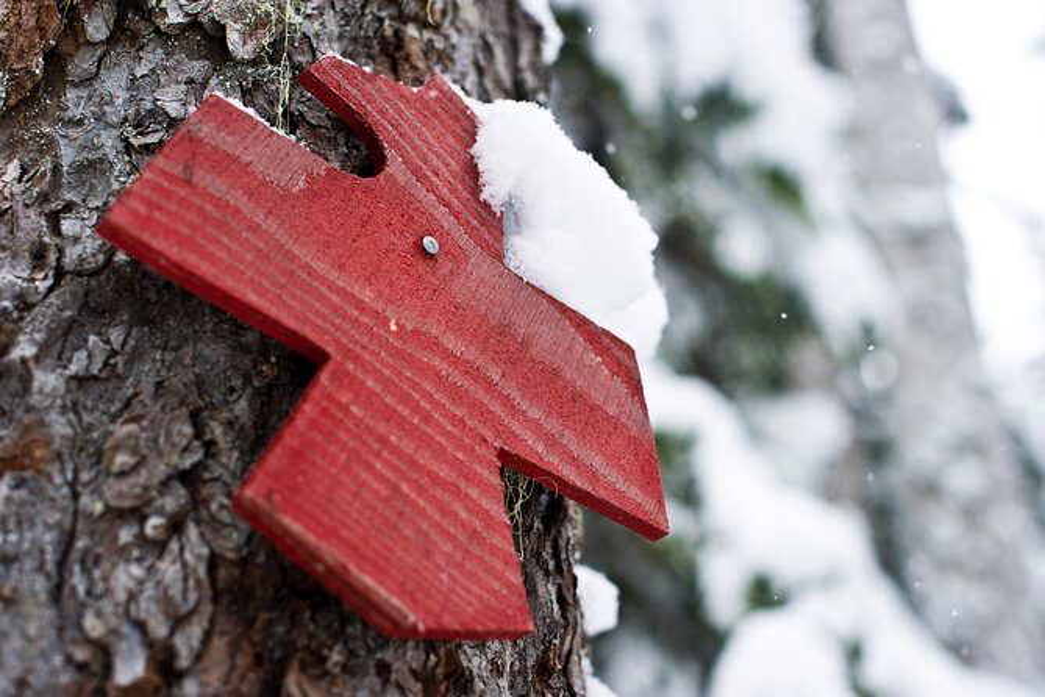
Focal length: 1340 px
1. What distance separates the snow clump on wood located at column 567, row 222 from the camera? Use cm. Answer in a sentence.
The snow clump on wood located at column 567, row 222 sits about 44.7 cm away.
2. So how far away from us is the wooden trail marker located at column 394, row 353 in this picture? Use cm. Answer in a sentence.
The wooden trail marker located at column 394, row 353 sits about 37.3 cm away.
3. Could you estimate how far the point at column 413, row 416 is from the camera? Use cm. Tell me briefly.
Estimated at 36.8 cm.
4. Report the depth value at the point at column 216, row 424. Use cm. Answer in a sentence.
It's about 37.8 cm away.
